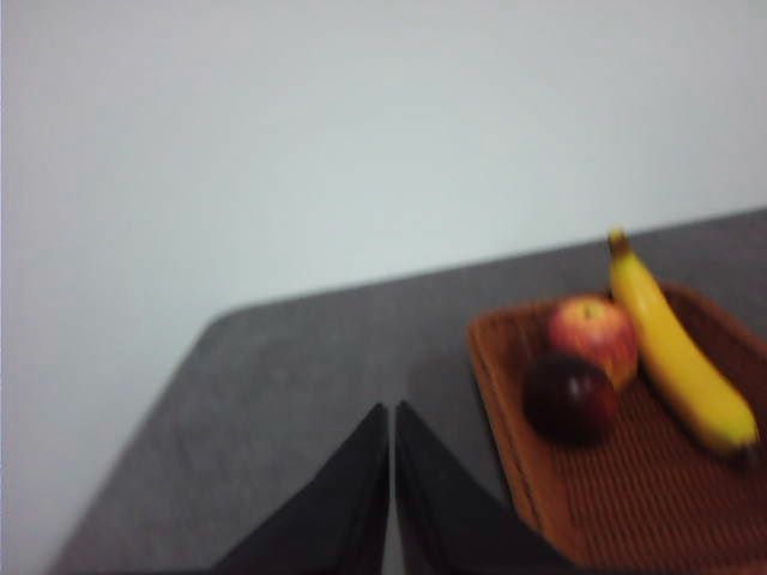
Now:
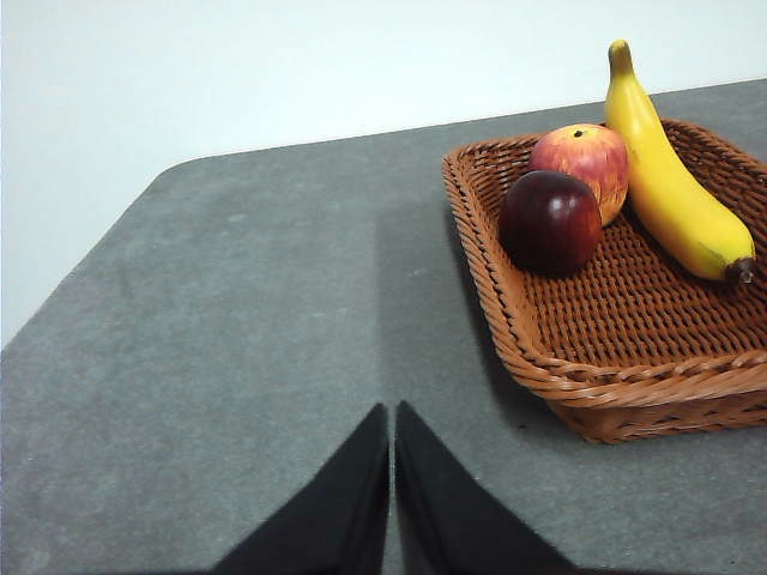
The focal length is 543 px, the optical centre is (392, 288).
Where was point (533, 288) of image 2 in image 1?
[560, 460]
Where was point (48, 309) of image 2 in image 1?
[114, 481]
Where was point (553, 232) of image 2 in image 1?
[572, 413]
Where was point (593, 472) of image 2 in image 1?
out of view
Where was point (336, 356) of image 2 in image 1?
hidden
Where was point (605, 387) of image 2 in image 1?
out of view
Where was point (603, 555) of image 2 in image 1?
out of view
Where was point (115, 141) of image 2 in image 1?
[167, 298]
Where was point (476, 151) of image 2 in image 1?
[496, 319]
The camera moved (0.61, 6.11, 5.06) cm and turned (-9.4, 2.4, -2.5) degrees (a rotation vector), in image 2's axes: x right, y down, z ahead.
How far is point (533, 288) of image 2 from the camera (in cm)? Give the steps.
In image 1: (560, 460)
Lens distortion: small
With the camera's turn undone = (560, 460) rotated by (9.4, -2.4, 2.5) degrees = (524, 371)
Parallax in y = 371 - 288 = 83 px
Pixels from centre = 371 - 288 = 83 px
Depth = (focal length * move down - pixels from centre * move ahead) / parallax = (543 * 6.11 - 83 * 5.06) / 83 = (3317.73 - 419.98) / 83 = 2897.75 / 83 = 34.9 cm
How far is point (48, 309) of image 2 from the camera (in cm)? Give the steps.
In image 1: (114, 481)
Lens distortion: small
With the camera's turn undone = (114, 481) rotated by (9.4, -2.4, 2.5) degrees = (91, 376)
Parallax in y = 376 - 309 = 67 px
Pixels from centre = 376 - 288 = 88 px
Depth = (focal length * move down - pixels from centre * move ahead) / parallax = (543 * 6.11 - 88 * 5.06) / 67 = (3317.73 - 445.28) / 67 = 2872.45 / 67 = 42.9 cm
